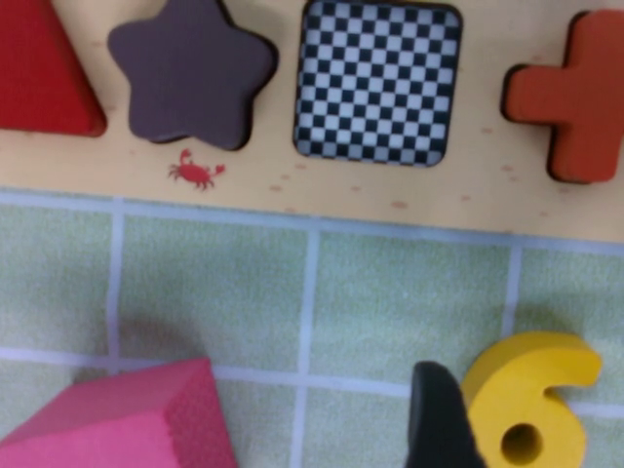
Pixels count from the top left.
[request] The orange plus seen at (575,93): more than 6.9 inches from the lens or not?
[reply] nope
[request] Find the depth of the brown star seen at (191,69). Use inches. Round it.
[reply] 5
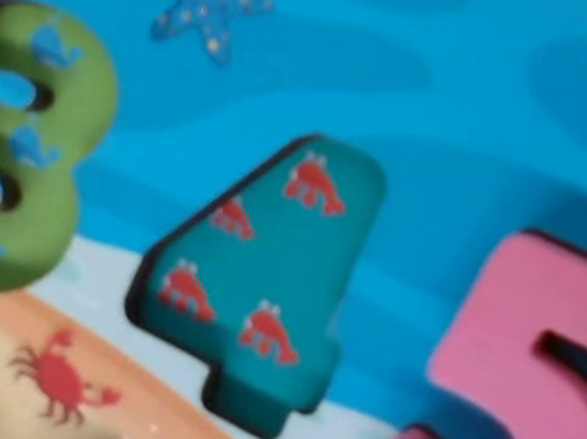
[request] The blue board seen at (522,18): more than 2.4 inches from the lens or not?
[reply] yep
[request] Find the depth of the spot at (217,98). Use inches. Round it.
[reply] 6
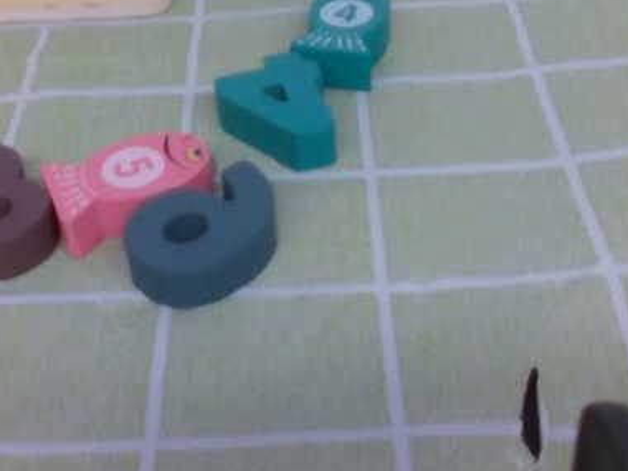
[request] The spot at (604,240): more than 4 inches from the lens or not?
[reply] yep
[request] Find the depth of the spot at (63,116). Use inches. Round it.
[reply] 11
